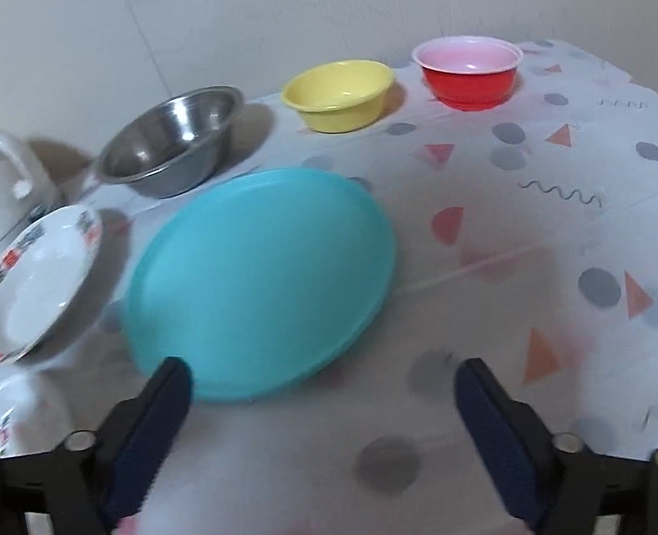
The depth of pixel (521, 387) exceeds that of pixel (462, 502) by 32 mm.
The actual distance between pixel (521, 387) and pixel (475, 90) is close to 305 mm.
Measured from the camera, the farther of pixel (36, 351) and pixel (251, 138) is pixel (251, 138).
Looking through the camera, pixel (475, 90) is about 362 mm away.
